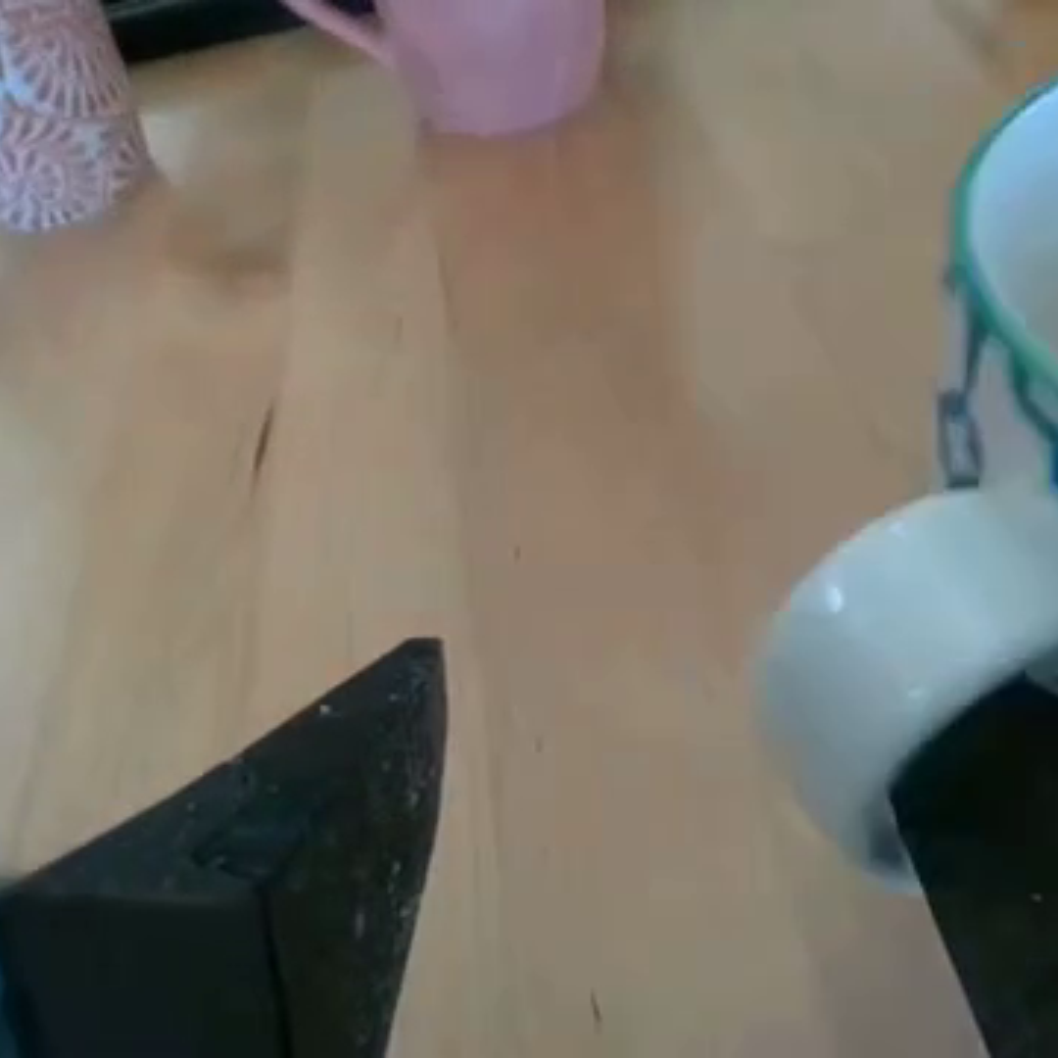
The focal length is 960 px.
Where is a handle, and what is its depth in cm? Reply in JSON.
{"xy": [977, 577], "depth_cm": 7.6}
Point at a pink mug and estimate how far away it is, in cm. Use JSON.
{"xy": [492, 60], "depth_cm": 31.8}
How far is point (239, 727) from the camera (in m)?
0.194
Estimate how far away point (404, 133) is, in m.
0.356
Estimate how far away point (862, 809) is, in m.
0.082
